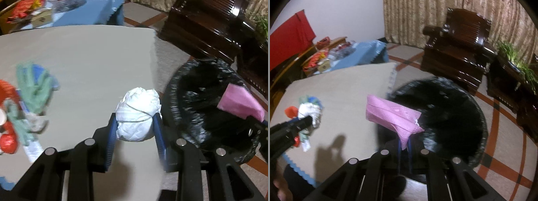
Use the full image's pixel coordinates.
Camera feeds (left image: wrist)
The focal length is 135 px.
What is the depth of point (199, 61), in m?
0.393
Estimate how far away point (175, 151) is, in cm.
7.1
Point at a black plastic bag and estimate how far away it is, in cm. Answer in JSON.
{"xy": [203, 98], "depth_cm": 45.3}
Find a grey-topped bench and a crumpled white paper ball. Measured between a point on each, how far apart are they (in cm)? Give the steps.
Grey-topped bench: pixel (81, 55), depth ≈ 40.6 cm
Crumpled white paper ball: pixel (138, 114), depth ≈ 11.1 cm
Offset in the image plane ≈ 21.3 cm
Depth offset = 40.6 - 11.1 = 29.5 cm
Straight-line distance = √(offset in the image plane² + depth offset²) = √(21.3² + 29.5²) = 36.4 cm
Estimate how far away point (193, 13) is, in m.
1.207
